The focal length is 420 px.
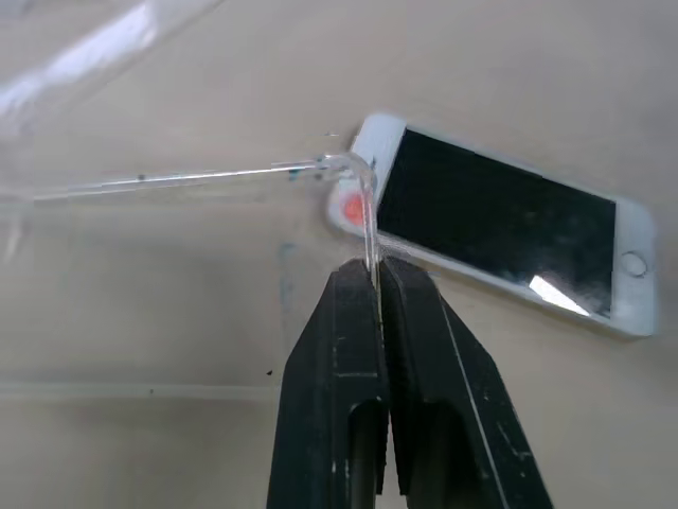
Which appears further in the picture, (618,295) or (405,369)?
(618,295)

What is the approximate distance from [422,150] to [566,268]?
6.9 cm

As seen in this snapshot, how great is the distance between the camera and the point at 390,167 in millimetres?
158

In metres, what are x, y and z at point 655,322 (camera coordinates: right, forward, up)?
(0.110, 0.143, -0.023)

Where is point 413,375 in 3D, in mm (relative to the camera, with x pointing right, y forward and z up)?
(11, 62, -18)

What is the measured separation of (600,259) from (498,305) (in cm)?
4.6

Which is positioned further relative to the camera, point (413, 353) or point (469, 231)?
point (469, 231)

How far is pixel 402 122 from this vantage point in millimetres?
169

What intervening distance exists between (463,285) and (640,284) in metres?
0.066

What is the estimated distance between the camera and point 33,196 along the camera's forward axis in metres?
0.134

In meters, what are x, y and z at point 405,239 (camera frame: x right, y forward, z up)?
(0.023, 0.145, 0.006)

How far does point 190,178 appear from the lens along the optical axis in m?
0.140

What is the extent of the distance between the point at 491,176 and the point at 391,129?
43mm

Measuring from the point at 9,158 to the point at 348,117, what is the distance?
4.75 inches

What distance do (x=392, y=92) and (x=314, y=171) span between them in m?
0.057

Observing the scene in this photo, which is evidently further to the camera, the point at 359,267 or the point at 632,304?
the point at 632,304

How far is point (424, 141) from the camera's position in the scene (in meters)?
0.166

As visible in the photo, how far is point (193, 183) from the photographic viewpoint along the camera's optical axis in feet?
0.454

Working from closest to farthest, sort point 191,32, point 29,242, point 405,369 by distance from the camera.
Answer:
point 405,369 < point 29,242 < point 191,32

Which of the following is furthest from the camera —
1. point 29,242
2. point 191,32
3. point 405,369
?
point 191,32

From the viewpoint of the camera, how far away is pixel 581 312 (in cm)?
14.0

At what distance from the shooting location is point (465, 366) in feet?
0.207

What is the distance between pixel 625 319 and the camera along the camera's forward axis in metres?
0.141
